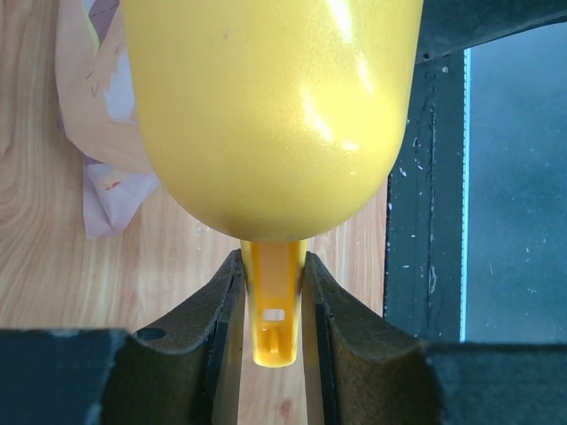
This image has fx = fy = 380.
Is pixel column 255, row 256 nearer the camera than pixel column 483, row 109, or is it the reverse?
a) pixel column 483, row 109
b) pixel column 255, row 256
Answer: b
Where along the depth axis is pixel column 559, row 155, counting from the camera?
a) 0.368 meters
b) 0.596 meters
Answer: b
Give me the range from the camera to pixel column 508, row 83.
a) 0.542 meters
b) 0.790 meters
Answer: a
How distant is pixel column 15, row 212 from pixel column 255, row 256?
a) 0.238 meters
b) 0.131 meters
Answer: a
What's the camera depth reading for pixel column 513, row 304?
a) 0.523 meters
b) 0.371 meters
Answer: a
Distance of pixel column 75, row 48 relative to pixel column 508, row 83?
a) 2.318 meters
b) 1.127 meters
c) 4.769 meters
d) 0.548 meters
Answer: d
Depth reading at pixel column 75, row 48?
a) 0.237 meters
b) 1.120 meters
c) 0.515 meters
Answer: a
